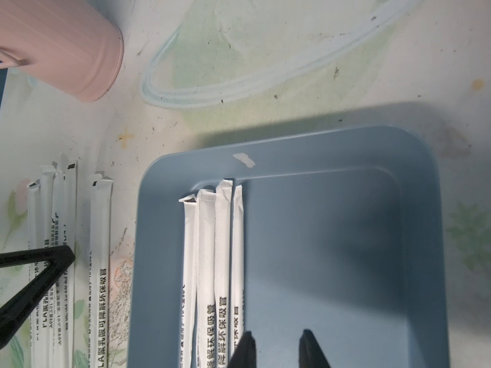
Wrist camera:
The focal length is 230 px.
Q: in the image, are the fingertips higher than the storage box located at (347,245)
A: No.
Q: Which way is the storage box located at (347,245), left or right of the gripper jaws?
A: Right, no doubt.
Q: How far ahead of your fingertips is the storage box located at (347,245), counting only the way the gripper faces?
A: 63 mm or so.
